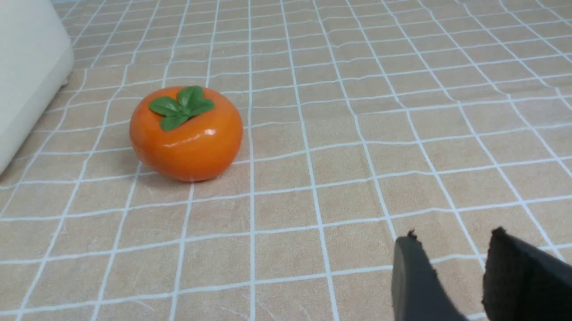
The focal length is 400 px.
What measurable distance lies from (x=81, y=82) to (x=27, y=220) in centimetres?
21.1

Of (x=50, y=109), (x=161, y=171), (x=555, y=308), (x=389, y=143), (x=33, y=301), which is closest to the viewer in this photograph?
(x=555, y=308)

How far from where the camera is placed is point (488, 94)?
38.4 centimetres

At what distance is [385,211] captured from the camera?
0.29m

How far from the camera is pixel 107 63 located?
19.71 inches

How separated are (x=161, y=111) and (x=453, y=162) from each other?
9.00 inches

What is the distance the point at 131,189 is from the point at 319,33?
31.2cm

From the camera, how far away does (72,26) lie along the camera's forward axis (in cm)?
60.3

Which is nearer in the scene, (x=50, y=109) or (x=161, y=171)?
(x=161, y=171)

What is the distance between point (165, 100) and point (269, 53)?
0.20m

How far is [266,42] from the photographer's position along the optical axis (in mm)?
508

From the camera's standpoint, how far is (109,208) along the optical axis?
315 millimetres

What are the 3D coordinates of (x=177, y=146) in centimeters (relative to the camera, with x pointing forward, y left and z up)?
(29.1, 8.4, 1.5)

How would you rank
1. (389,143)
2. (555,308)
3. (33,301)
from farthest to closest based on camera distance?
(389,143)
(33,301)
(555,308)

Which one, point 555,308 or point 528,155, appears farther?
point 528,155

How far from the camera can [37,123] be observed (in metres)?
0.41

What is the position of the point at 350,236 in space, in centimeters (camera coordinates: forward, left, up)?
(27.5, -3.8, -4.7)

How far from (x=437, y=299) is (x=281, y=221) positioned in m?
0.21

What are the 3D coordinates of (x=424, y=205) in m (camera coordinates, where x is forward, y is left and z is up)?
(0.290, -0.093, -0.027)

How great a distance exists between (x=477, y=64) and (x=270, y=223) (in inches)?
11.39

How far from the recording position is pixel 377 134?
1.156 ft

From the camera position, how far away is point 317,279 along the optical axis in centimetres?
25.3
